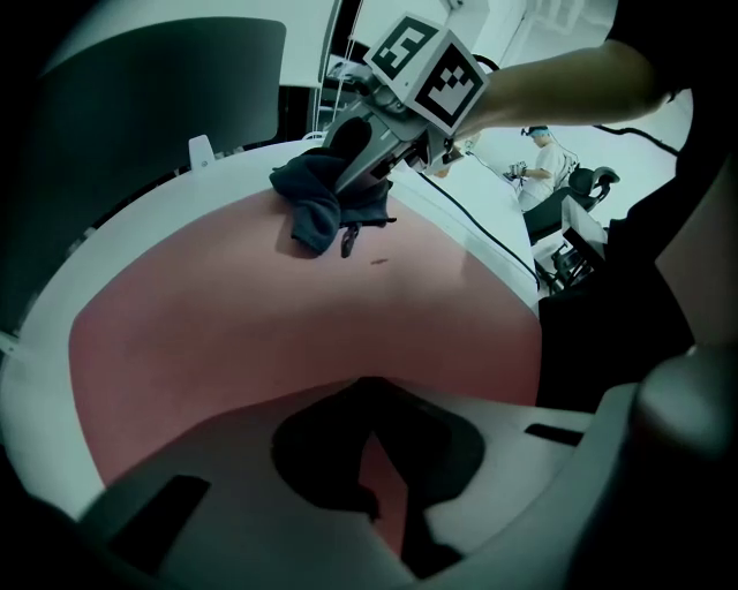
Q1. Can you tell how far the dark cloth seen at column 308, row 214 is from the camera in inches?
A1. Approximately 5.9 in.

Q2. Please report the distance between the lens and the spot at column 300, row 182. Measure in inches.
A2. 5.8 in or so.

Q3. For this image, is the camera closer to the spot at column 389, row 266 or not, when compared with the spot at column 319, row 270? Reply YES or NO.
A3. NO

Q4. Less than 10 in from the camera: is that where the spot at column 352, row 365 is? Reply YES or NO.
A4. YES

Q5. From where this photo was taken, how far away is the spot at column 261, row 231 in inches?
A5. Somewhere near 5.8 in.

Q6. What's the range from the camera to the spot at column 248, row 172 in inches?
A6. Roughly 7.9 in.

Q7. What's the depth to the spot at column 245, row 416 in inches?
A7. 3.1 in.

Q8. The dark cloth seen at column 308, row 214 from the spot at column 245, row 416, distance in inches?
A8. Around 6.5 in, point to point.

